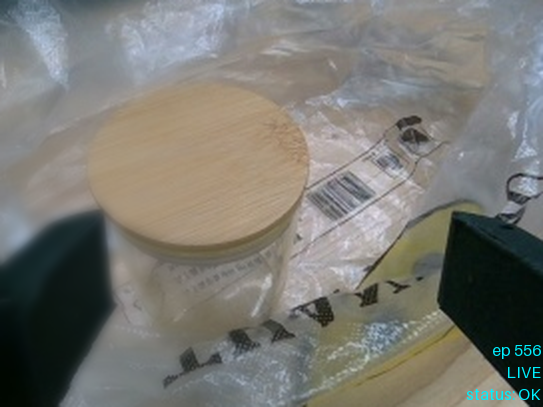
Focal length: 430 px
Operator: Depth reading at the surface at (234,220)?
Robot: 4.7 inches.
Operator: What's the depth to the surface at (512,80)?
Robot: 9.7 inches.
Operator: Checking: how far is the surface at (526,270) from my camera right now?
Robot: 3.1 inches.
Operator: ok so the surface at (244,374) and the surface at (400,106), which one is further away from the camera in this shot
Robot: The surface at (400,106).
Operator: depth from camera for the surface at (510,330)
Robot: 3.2 inches.
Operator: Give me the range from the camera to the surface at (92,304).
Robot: 3.3 inches.
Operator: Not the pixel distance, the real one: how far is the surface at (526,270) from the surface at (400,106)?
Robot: 10.3 inches.
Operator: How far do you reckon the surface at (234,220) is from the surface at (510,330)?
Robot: 2.7 inches.
